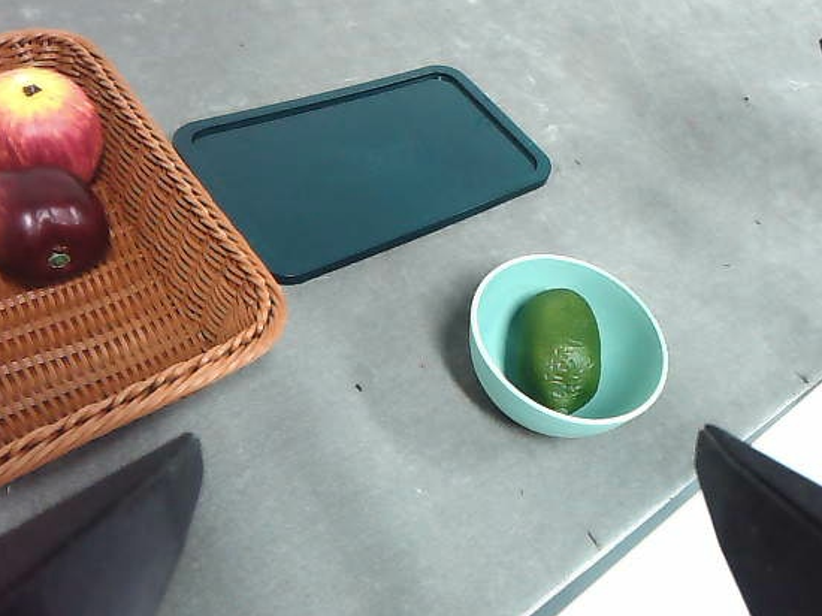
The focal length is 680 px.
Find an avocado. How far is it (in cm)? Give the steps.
Location: (561, 349)
Opposite edges: (505, 351), (600, 351)
Size in pixels = 600 - 505 = 95 px
Actual size ≈ 5.7 cm
Distance = focal length · actual size / size in pixels = 680 · 5.7 / 95 = 40.8 cm
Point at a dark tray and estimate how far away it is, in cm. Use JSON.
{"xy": [359, 166], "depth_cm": 51.8}
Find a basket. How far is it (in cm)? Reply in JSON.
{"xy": [159, 314], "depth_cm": 39.4}
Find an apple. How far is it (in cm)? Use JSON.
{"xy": [36, 121], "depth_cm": 38.2}
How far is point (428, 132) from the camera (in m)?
0.561
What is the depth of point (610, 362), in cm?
42.6
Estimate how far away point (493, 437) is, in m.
0.404
